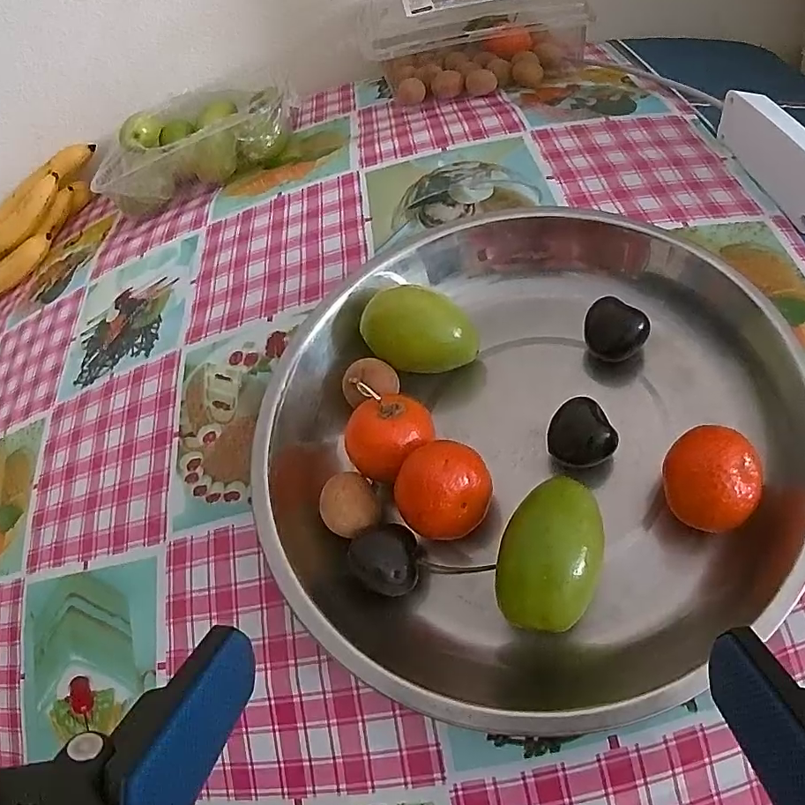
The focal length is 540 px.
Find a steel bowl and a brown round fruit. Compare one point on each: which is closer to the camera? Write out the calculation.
Steel bowl: pixel (723, 357), depth ~ 23.2 cm
Brown round fruit: pixel (350, 509), depth ~ 21.0 cm
Comparison: 21.0 < 23.2
Closer: brown round fruit
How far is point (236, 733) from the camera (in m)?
0.195
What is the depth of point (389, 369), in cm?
24.0
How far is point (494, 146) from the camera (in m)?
0.333
